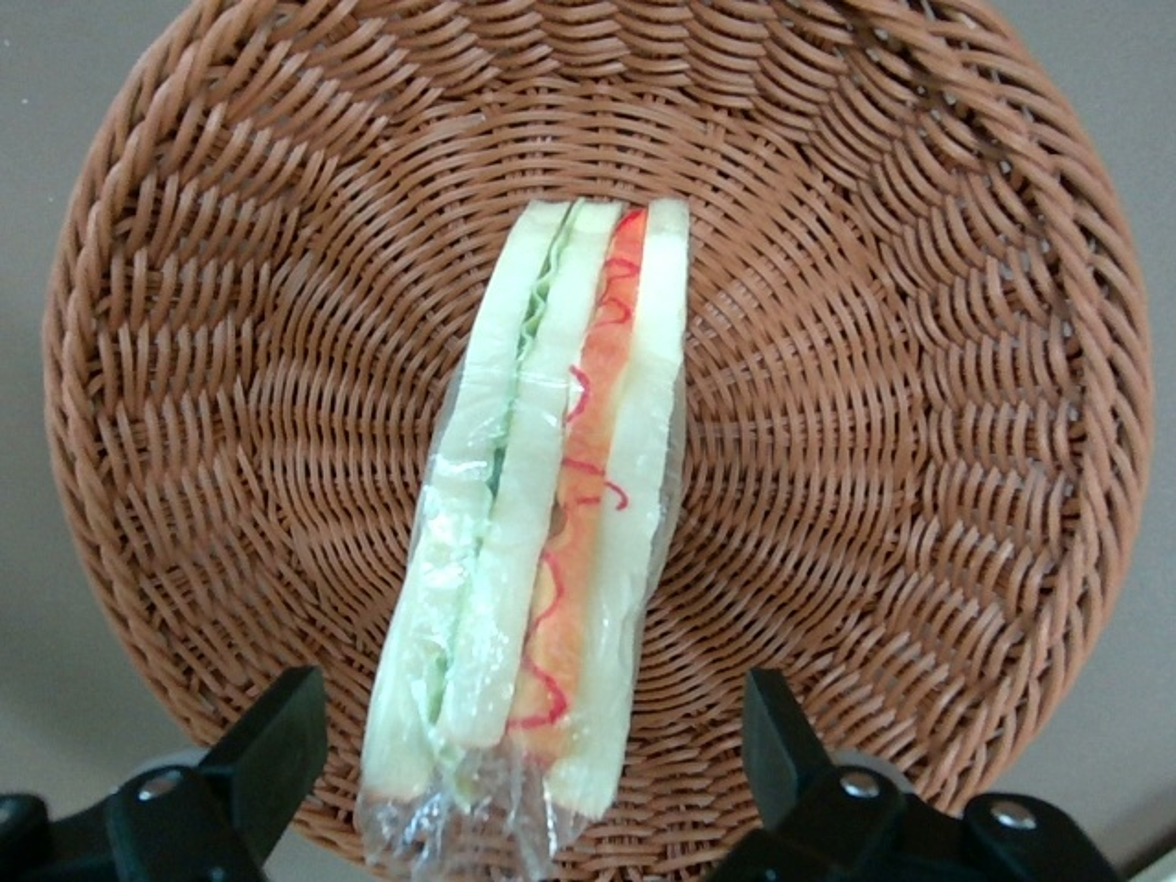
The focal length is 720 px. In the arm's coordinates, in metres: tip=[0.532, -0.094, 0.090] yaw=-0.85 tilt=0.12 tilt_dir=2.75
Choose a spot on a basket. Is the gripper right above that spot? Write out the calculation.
Basket: pixel (921, 381)
Where the gripper would land: (540, 678)
Error right in the picture ≈ 0.105 m
Error up in the picture ≈ 0.060 m
Picture right, in the arm's axes = (cos(yaw), sin(yaw)) = (cos(-0.85), sin(-0.85)) = (0.660, -0.751)
Picture up, in the arm's axes = (-sin(yaw), cos(yaw)) = (0.751, 0.660)
Move = error right × picture right + error up × picture up = 0.105 × (0.660, -0.751) + 0.060 × (0.751, 0.660) = (0.114, -0.039) m
Target = tip + move = (0.532, -0.094) + (0.114, -0.039) = (0.646, -0.133) m
Distance to move = √(0.114² + (-0.039)²) = 0.120 m
Lined up (within 0.02 m)? 0.120 ≥ 0.02, so no
